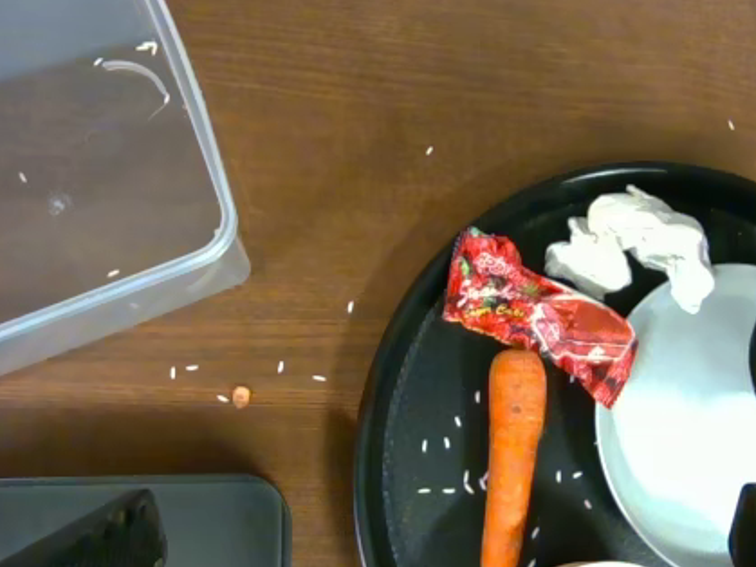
Prompt: Should the camera swing right or left to bring the red wrapper toward the centre of the view?
A: left
B: right
Response: B

Prompt: If I flick the red wrapper sideways toward whichever left-or-right border of the image is farthest, does it go left or right?
A: left
B: right
Response: A

Prompt: If the orange carrot were pushed to the left in the image, would it end up nearer the photo's centre?
A: yes
B: no
Response: A

